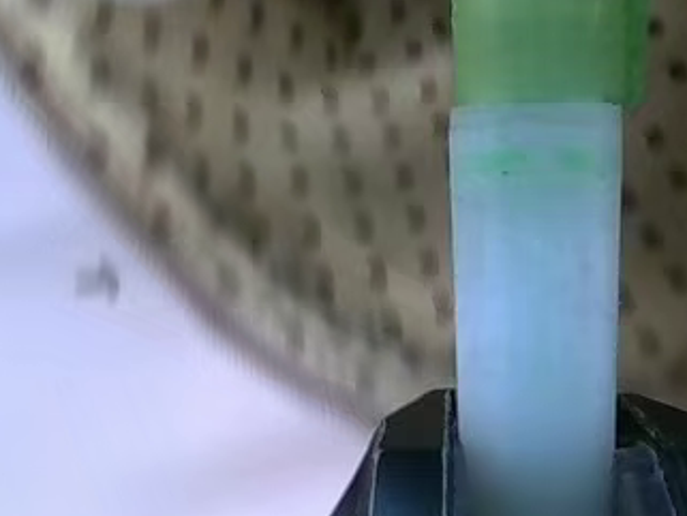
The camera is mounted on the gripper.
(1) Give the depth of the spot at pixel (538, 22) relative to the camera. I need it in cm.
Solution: Its depth is about 7.4 cm.
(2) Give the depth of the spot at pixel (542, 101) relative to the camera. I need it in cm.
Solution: Looks like 7.4 cm.
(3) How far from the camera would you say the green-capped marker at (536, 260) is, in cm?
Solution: The depth is 7.4 cm.
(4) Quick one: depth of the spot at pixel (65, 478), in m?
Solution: Looks like 0.161 m.
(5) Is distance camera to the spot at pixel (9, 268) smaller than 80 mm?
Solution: no
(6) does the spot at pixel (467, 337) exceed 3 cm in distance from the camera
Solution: yes
